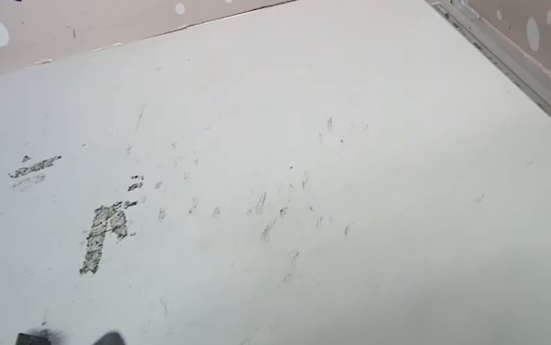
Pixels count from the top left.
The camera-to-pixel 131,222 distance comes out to 29 centimetres.
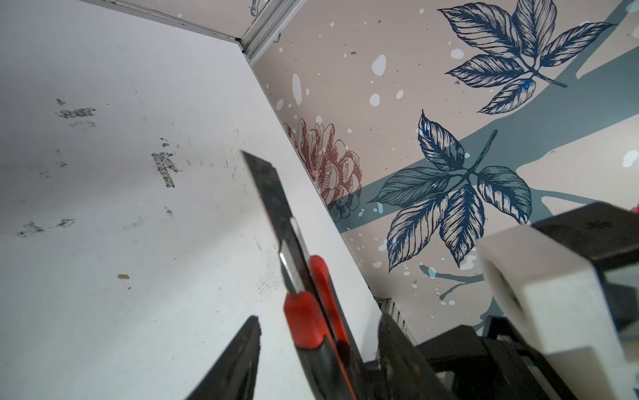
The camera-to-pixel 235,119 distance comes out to 41 centimetres.
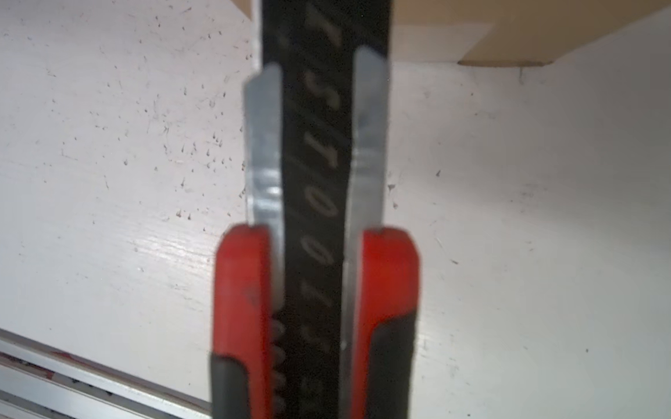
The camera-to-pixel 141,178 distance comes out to 23 centimetres.
